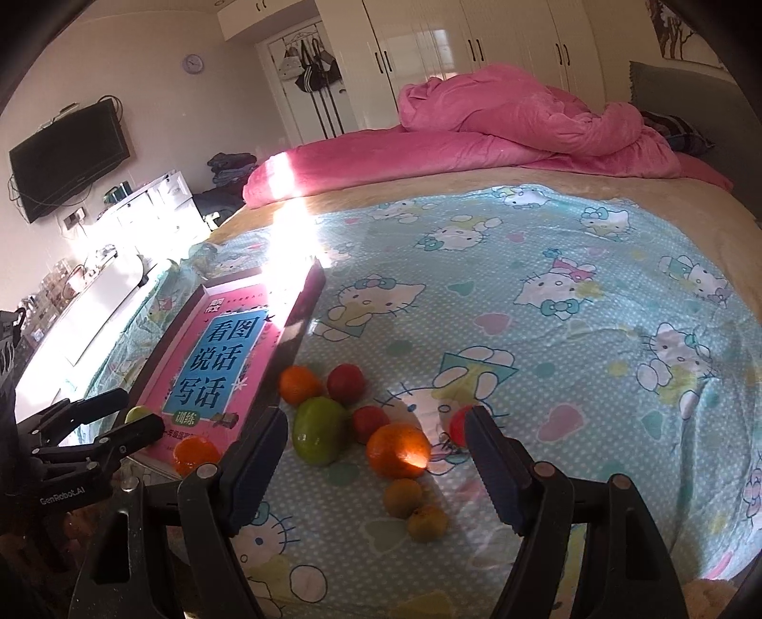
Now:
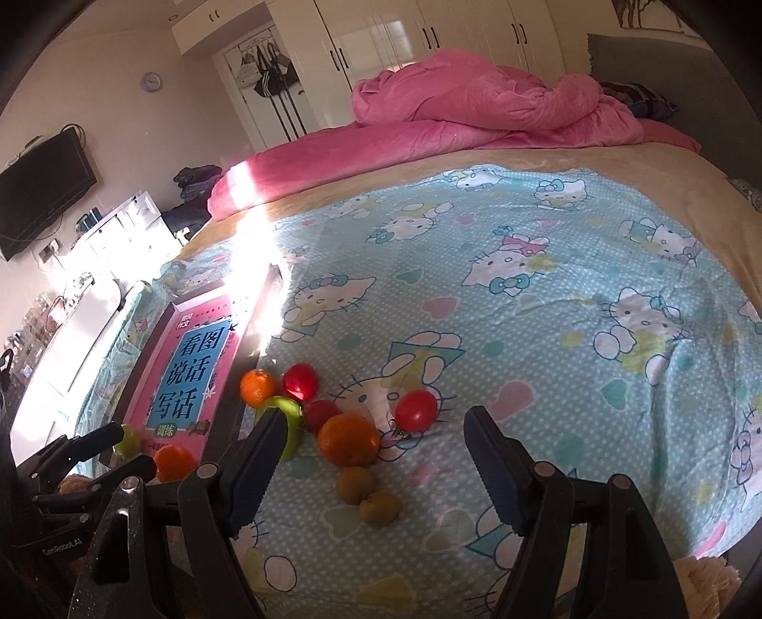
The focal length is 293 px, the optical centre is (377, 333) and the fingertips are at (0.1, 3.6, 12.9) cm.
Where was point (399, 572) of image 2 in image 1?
[441, 588]
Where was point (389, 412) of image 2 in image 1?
[440, 424]
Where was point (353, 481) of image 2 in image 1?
[402, 493]
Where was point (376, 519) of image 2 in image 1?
[423, 534]
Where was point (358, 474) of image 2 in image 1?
[408, 486]
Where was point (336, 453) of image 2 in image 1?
[386, 463]
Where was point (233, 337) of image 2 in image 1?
[269, 328]
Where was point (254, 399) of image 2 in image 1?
[294, 396]
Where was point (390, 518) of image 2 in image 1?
[437, 534]
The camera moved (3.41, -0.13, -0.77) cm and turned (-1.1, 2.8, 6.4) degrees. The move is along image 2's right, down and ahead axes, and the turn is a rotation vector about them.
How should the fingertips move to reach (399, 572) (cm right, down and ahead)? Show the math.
Same point in image 1: (441, 588)
Lens distortion: too large to triangulate
Estimated depth ≈ 12.9 cm
Right of the camera ≈ 1.3 cm
Down from the camera ≈ 14.0 cm
From the fingertips = (right, down, depth) − fingertips = (1.3, 14.0, 12.9) − (0.1, 3.6, 12.9) = (1.2, 10.4, 0.0) cm
Is that point where the fingertips would close? no
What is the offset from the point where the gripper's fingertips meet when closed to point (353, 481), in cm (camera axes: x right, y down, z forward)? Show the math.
Same point in image 1: (402, 493)
Lens distortion: too large to triangulate
Estimated depth ≈ 16.9 cm
Right of the camera ≈ -1.5 cm
Down from the camera ≈ 9.4 cm
From the fingertips = (right, down, depth) − fingertips = (-1.5, 9.4, 16.9) − (0.1, 3.6, 12.9) = (-1.6, 5.8, 4.0) cm
Is that point where the fingertips would close? no
